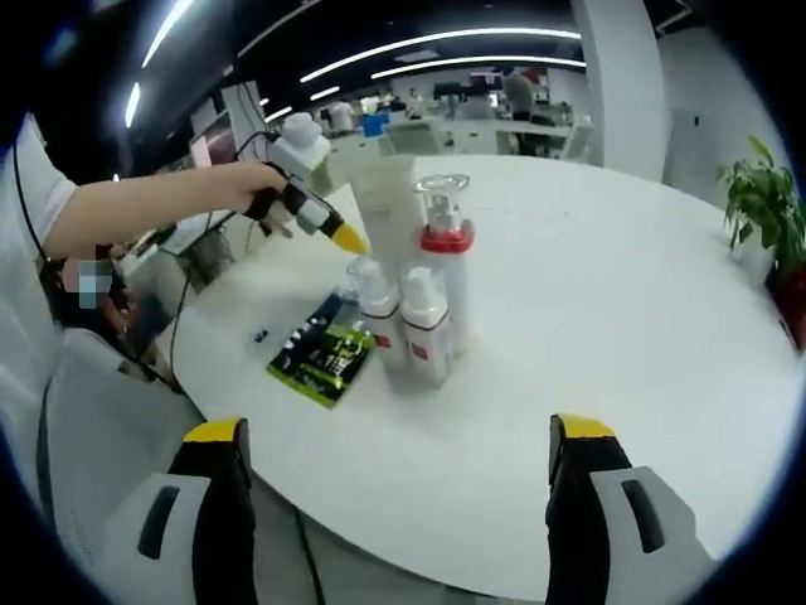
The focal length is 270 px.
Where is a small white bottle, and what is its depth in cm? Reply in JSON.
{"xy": [423, 308], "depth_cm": 18.0}
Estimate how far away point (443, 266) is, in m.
0.19
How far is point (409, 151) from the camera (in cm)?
185.5
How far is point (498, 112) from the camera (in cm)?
299.1
